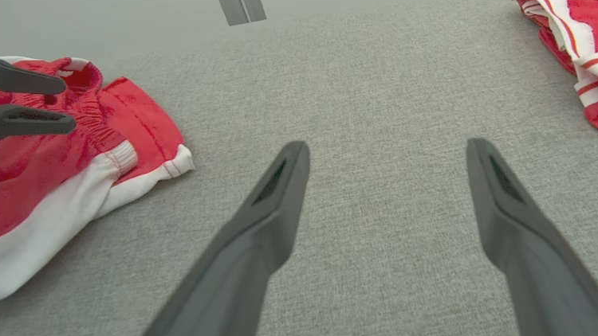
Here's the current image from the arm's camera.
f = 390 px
- the spot at pixel column 144, row 110 minus the spot at pixel column 320, row 263 depth (cm): 10.6
- the spot at pixel column 238, row 324-the spot at pixel column 191, row 41 closer to camera: spot at pixel column 238, row 324
- range the spot at pixel column 575, row 306 to the spot at pixel column 320, row 263 (cm): 15.2
- the spot at pixel column 130, row 248 depth (from camera) (cm): 24.3
- the spot at pixel column 279, row 224 distance from viewpoint (cm): 8.8
